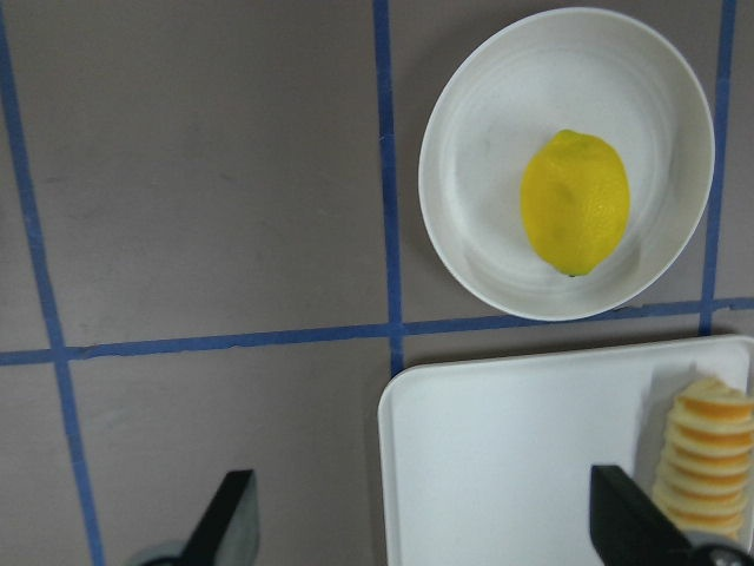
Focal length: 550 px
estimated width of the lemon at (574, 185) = 7.2 cm
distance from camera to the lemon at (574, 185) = 32.0 cm
